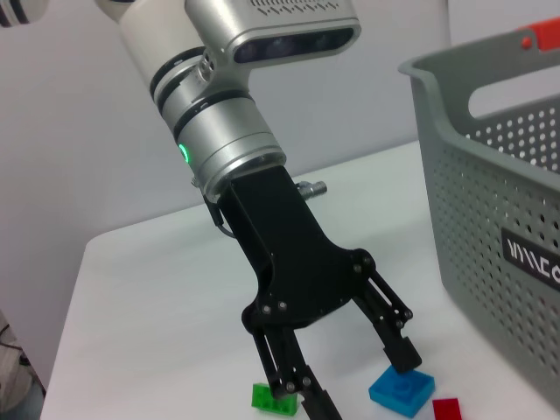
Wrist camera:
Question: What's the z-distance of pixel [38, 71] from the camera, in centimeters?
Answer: 66.5 cm

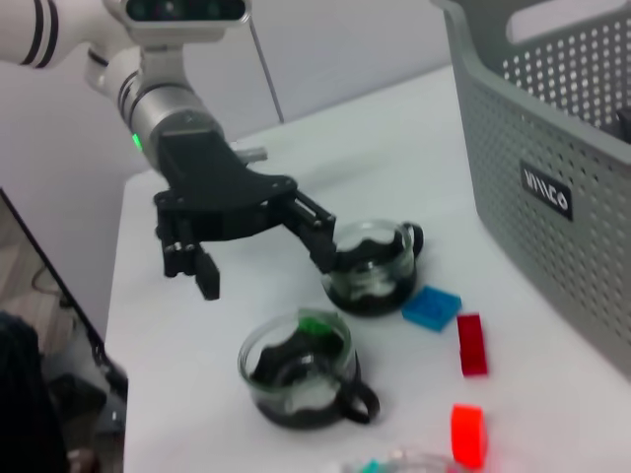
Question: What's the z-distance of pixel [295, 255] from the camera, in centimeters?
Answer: 56.2 cm

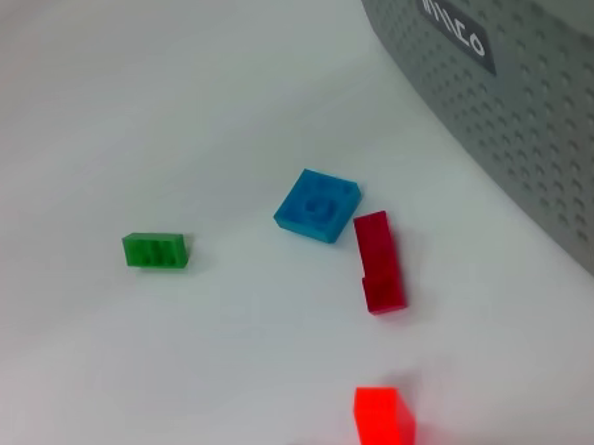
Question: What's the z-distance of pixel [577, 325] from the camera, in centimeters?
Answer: 31.7 cm

